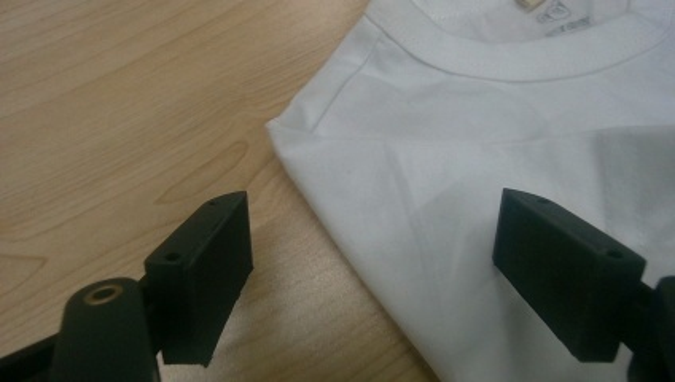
the point at (48, 158) camera range = 12.4 cm
depth to the point at (651, 77) = 14.0 cm
real distance the point at (589, 191) to the point at (651, 77) = 6.4 cm
true distance the point at (48, 158) to the point at (416, 166) = 13.3 cm
3D distance between the point at (429, 241) and the point at (132, 152) = 11.0 cm
more remote of the point at (589, 191) and the point at (295, 46) = the point at (295, 46)
